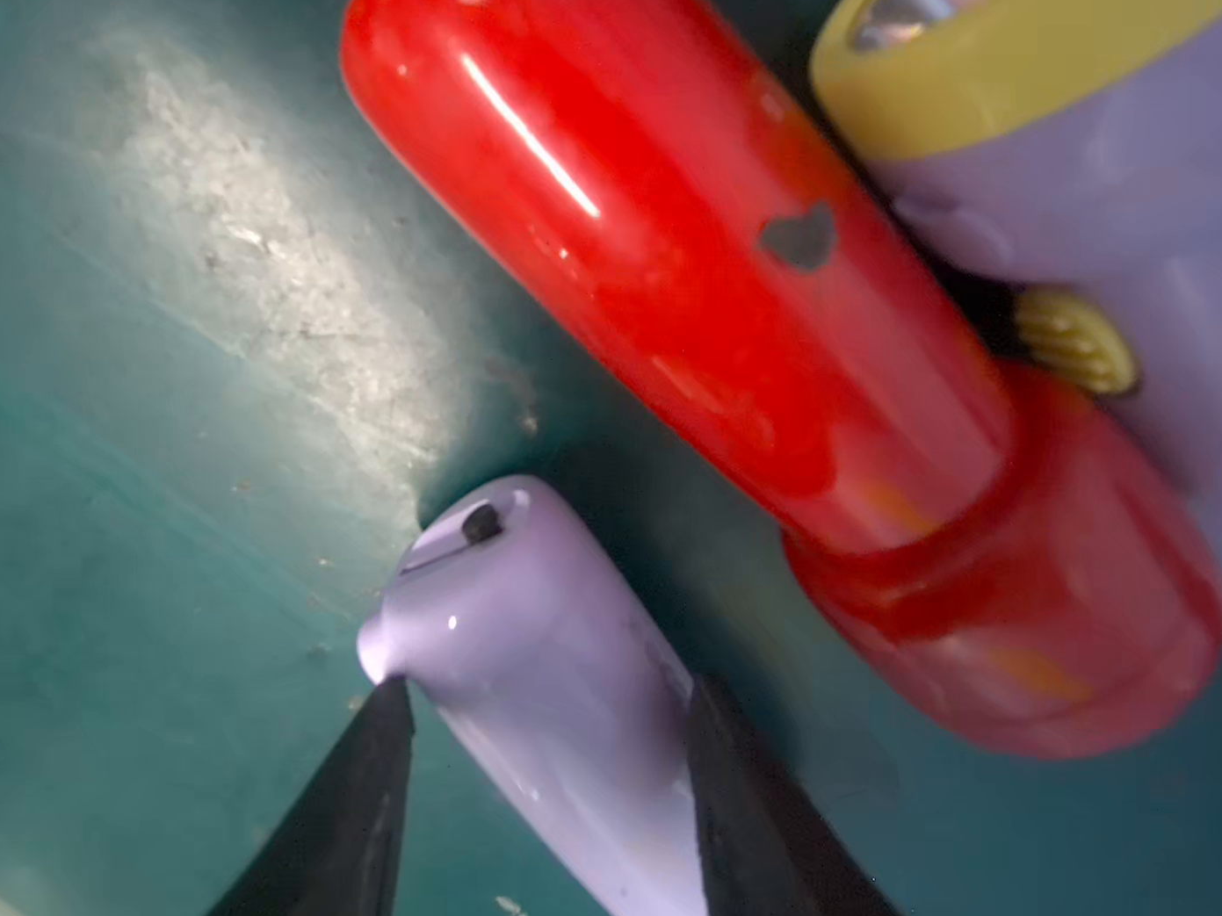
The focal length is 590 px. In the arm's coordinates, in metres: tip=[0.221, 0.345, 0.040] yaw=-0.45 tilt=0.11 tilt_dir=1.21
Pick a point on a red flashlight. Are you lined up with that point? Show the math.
Red flashlight: at (997, 550)
Spot straight below the gripper: (531, 731)
Offset right in the image ≈ 0.057 m
Offset up in the image ≈ 0.039 m
Image right, in the arm's axes = (cos(yaw), sin(yaw)) = (cos(-0.45), sin(-0.45)) = (0.900, -0.435)
Image up, in the arm's axes = (-sin(yaw), cos(yaw)) = (0.435, 0.900)
Move = offset right · image right + offset up · image up = 0.057 · (0.900, -0.435) + 0.039 · (0.435, 0.900) = (0.068, 0.010) m
Goal = tip + move = (0.221, 0.345) + (0.068, 0.010) = (0.289, 0.355) m
Length of the move = √(0.068² + 0.010²) = 0.069 m
Lined up (within 0.02 m)? 0.069 ≥ 0.02, so no
